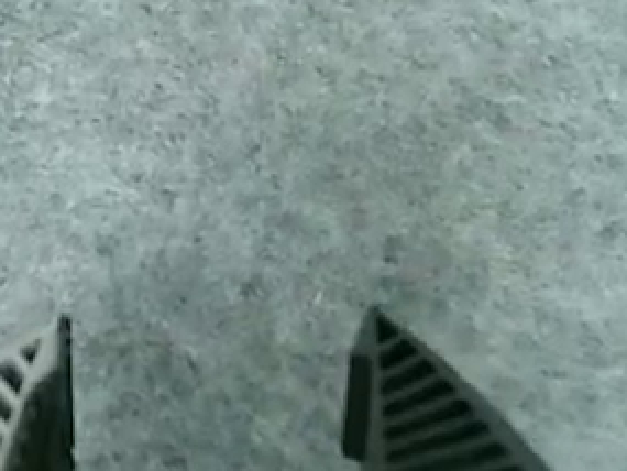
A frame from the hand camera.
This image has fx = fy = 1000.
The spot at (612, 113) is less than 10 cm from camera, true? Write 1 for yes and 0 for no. 0
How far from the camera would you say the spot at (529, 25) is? 20.5 cm
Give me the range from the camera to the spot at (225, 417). 17.8 cm
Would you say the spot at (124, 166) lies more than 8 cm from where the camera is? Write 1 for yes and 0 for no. 1
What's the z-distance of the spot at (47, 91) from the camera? 18.1 cm
